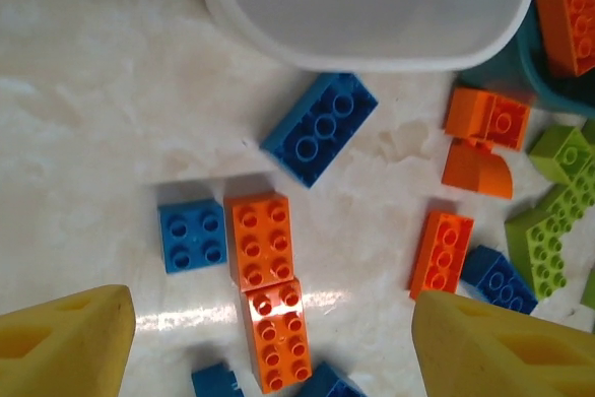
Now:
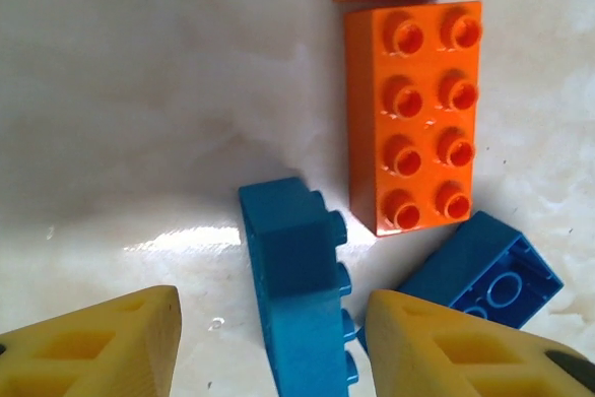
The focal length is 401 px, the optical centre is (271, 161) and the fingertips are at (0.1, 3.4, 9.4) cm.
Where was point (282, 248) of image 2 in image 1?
out of view
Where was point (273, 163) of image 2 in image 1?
[209, 358]
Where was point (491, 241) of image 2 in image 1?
[326, 383]
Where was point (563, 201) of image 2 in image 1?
[375, 343]
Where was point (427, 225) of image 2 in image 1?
[288, 385]
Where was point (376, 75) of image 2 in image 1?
[253, 320]
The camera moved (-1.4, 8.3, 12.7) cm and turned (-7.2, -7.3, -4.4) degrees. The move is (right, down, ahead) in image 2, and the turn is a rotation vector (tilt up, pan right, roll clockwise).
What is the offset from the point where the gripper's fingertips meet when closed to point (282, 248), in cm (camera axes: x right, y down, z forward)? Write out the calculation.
Match in image 1: out of view, so can't triangulate
Depth ~ 9.5 cm
Right of the camera = (x - centre x) * depth / focal length = (282 - 271) * 9.5 / 401 = 0.3 cm
Down from the camera = (y - centre y) * depth / focal length = (248 - 161) * 9.5 / 401 = 2.1 cm
From the fingertips = (right, down, depth) - fingertips = (0.3, 2.1, 9.5) - (0.1, 3.4, 9.4) = (0.2, -1.3, 0.1) cm
If I closed now, would that point be between the fingertips? maybe
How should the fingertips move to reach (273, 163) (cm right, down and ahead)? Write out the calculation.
Match in image 1: (209, 358)
Lens distortion: small
With the camera's turn undone = (209, 358) rotated by (7.2, 7.3, 4.4) degrees = (250, 294)
Parallax in y = 294 - 163 = 131 px
Pixels from centre = 294 - 161 = 133 px
Depth = (focal length * move down - pixels from centre * move ahead) / parallax = (401 * 8.3 - 133 * 12.7) / 131 = (3328.3 - 1689.1) / 131 = 1639.2 / 131 = 12.5 cm
Right of the camera = (x - centre x) * depth / focal length = (273 - 271) * 12.5 / 401 = 0.1 cm
Down from the camera = (y - centre y) * depth / focal length = (163 - 161) * 12.5 / 401 = 0.1 cm
From the fingertips = (right, down, depth) - fingertips = (0.1, 0.1, 12.5) - (0.1, 3.4, 9.4) = (0.0, -3.3, 3.1) cm
If I closed now, would that point be between the fingertips? no
